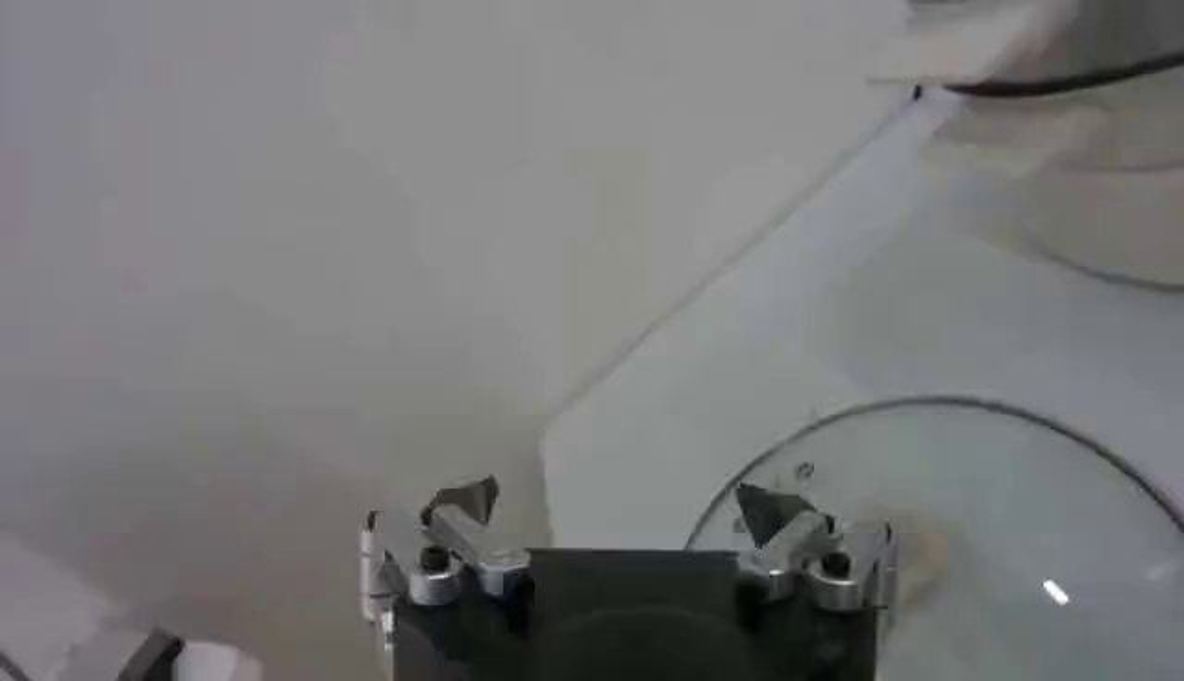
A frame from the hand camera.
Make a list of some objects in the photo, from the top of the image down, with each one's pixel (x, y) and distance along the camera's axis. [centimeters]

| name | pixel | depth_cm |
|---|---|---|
| white kitchen appliance | [1079, 104] | 26.8 |
| glass pot lid | [1029, 550] | 29.0 |

